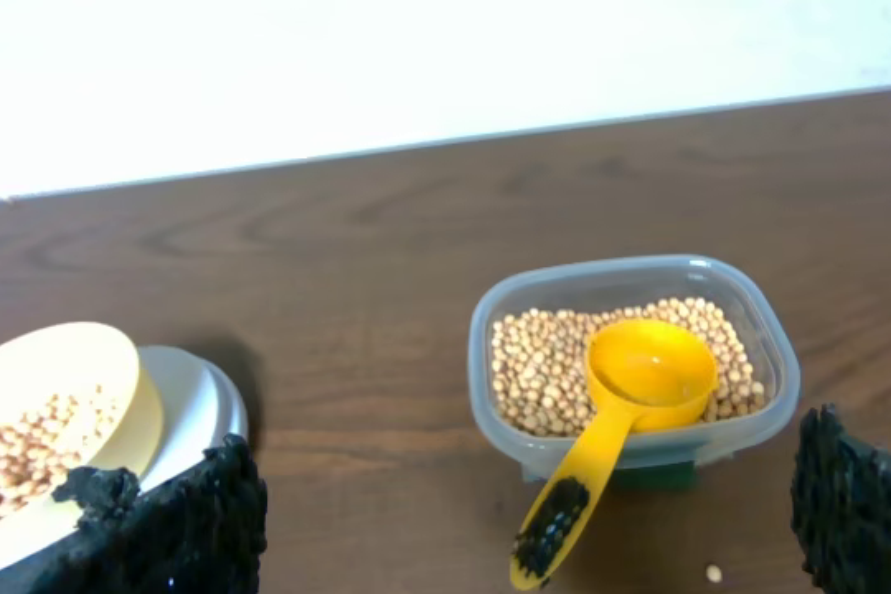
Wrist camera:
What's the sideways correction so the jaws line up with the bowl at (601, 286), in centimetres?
Right: 5.0 cm.

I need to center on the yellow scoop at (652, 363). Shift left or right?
Right.

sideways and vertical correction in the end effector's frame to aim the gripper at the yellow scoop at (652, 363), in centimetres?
Right: 7.3 cm and down: 8.0 cm.

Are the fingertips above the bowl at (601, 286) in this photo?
Nope.

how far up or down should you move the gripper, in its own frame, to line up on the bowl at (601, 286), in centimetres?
Down: 5.5 cm.

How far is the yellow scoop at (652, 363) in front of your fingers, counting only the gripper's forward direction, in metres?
0.171 m.

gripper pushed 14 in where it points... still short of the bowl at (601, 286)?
Nope.

